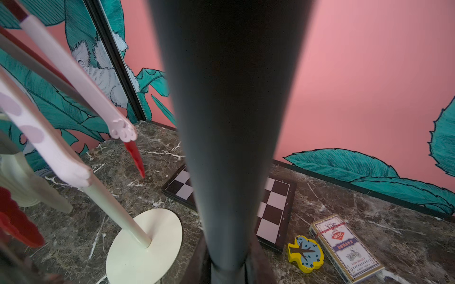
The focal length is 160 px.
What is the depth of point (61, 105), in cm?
51.7
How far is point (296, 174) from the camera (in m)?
0.410
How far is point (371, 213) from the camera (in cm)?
32.1
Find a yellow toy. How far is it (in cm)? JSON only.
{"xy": [305, 252], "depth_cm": 26.6}
